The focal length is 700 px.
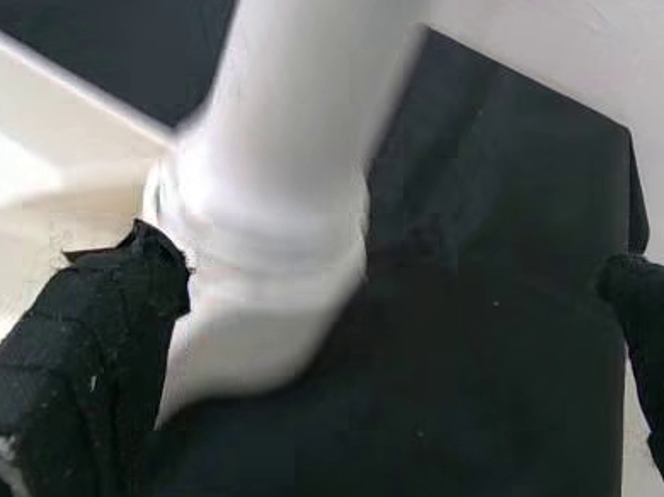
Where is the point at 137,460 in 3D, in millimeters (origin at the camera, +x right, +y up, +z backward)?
(-23, -25, -86)

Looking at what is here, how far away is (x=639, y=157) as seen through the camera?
0.487 meters

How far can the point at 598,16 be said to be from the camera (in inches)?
17.54

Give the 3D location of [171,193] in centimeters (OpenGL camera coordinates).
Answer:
(-4.5, 1.5, -19.4)

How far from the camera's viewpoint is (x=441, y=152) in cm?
36.4

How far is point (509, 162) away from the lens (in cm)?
38.1

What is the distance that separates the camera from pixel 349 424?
0.207m

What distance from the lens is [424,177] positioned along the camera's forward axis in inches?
13.26

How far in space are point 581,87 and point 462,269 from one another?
0.256 m

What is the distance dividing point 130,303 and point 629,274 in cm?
6.9

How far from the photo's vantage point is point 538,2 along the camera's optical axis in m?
0.453

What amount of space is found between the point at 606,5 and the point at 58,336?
0.456 meters

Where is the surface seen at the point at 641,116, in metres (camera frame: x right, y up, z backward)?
(0.216, 0.092, -0.472)

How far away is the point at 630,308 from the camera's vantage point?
0.321 ft

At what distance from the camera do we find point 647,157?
485 millimetres
